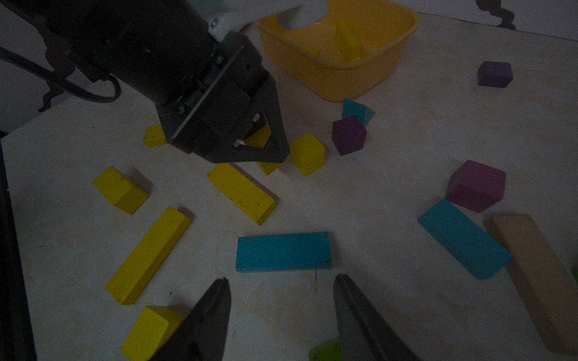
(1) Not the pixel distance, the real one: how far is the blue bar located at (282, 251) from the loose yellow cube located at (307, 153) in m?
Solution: 0.100 metres
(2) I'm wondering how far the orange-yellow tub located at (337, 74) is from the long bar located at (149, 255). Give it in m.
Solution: 0.288 metres
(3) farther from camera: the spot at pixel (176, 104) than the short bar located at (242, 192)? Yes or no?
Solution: no
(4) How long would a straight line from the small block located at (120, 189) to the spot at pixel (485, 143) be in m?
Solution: 0.433 metres
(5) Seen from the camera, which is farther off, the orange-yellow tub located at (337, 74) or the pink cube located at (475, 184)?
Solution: the orange-yellow tub
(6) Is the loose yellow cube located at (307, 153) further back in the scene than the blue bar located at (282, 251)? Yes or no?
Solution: yes
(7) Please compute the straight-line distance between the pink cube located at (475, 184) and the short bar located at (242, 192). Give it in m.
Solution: 0.225 metres
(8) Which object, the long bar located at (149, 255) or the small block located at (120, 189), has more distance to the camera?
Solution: the small block
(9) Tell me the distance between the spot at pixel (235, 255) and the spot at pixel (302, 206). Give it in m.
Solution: 0.087 metres
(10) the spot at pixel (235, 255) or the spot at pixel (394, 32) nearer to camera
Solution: the spot at pixel (235, 255)
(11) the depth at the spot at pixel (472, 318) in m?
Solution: 0.159 metres
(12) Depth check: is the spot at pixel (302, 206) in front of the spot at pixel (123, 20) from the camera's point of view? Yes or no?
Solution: no
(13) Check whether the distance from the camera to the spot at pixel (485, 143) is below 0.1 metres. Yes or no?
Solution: no
